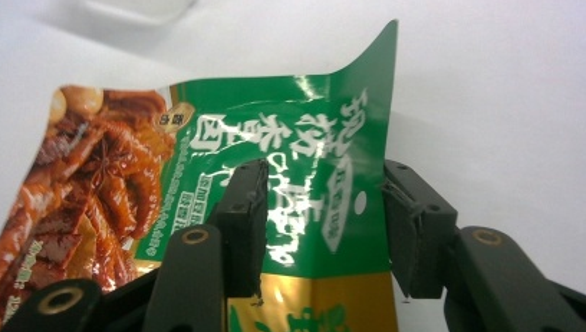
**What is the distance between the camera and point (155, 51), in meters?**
0.23 m

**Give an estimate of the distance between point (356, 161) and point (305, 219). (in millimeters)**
34 mm

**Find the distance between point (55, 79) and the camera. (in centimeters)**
24 cm

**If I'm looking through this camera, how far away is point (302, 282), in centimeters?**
13 cm

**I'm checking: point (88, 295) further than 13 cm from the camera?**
no

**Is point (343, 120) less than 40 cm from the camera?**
yes

